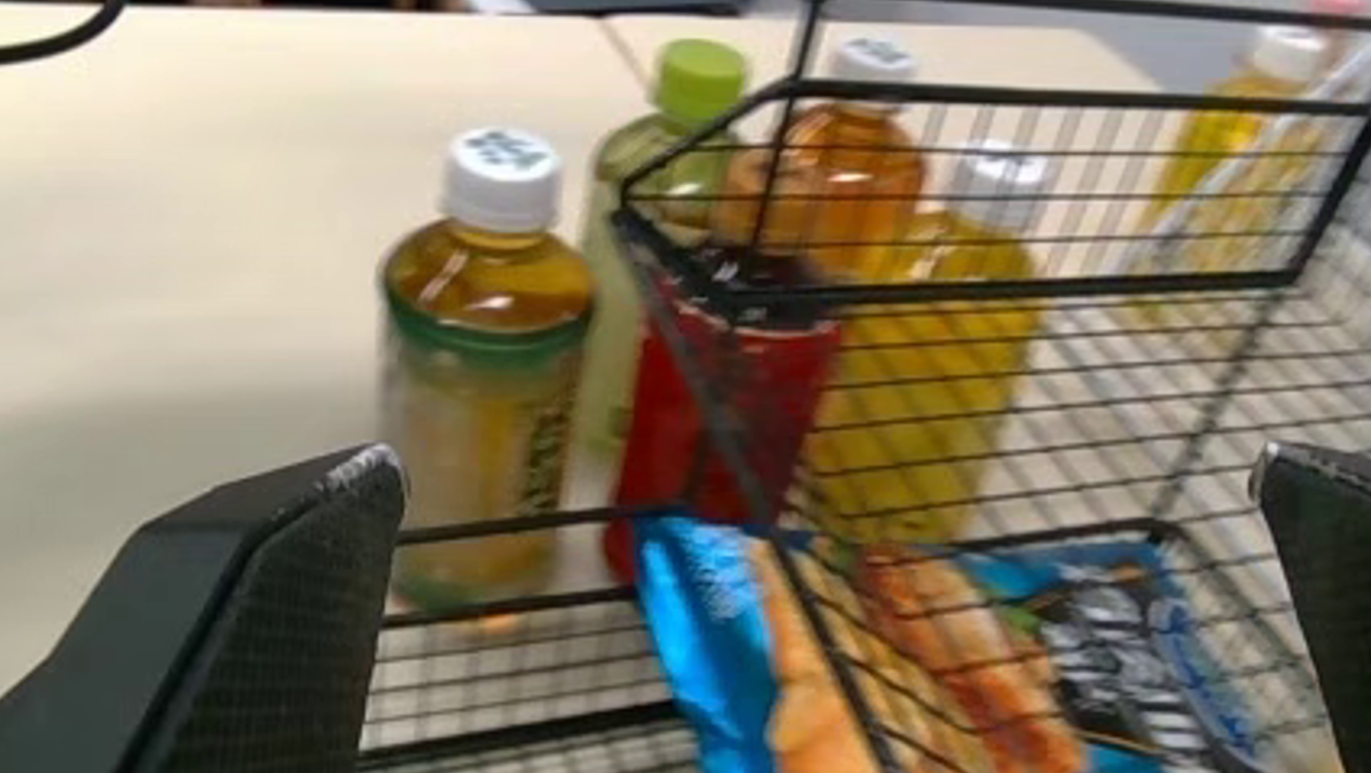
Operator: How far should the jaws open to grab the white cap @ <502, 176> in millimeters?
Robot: 29 mm
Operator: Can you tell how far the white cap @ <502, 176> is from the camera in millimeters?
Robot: 315 mm
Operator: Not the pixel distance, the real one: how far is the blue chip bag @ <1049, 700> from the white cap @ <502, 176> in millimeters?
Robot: 185 mm
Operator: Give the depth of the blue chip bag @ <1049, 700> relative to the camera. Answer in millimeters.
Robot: 302 mm
